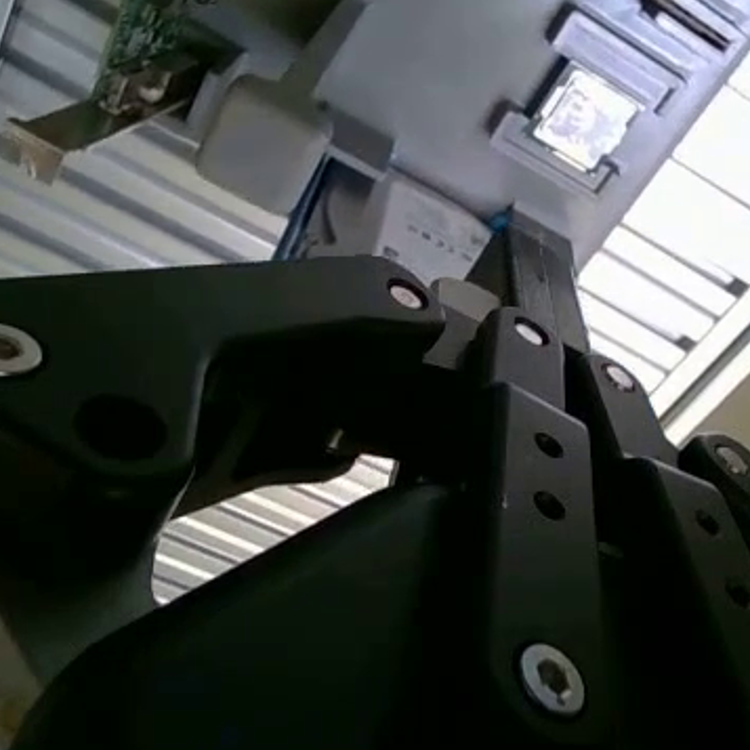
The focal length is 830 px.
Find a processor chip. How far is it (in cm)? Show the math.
Position in the image: (585, 116)
Edges: (548, 95), (619, 144)
Size in the image = sqrt((619 - 548)^2 + (144 - 95)^2) = 86 px
Actual size ≈ 3.6 cm
Depth = focal length * actual size / size in the image = 830 * 3.6 / 86 = 34.7 cm
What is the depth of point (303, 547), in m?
0.07
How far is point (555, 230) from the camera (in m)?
0.38
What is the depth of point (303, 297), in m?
0.10
